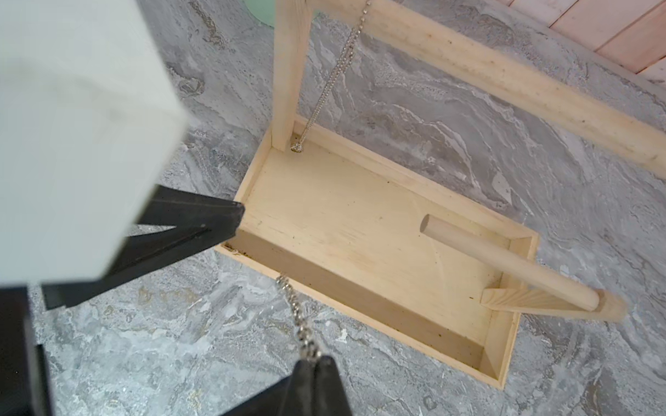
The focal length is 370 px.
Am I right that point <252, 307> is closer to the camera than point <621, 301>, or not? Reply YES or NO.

NO.

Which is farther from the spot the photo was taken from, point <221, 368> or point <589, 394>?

Point <589, 394>.

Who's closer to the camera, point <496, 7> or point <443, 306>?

Point <443, 306>.

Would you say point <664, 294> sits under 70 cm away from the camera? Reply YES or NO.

YES.

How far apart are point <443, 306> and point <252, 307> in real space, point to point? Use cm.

Around 20.2 cm.

